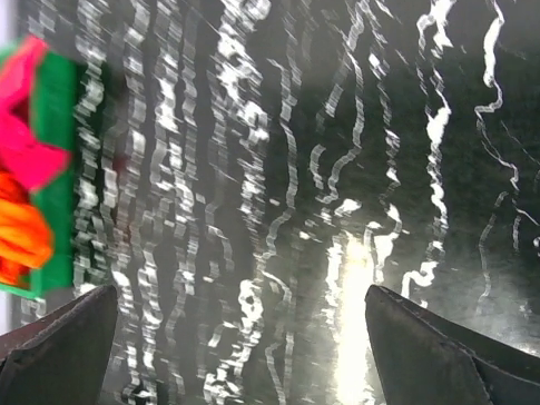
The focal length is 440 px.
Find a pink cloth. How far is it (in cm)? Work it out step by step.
Pixel: (1, 132)
Opposite edges: (3, 64), (31, 190)
Size in pixels = √((31 − 3)² + (190 − 64)²) = 129 px
True size ≈ 17.9 cm
Distance = focal length × true size / size in pixels = 440 × 17.9 / 129 = 61.1 cm
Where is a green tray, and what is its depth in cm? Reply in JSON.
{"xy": [54, 97], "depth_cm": 62.5}
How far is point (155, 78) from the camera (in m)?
0.551
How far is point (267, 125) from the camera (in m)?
0.456
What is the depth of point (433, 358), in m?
0.097
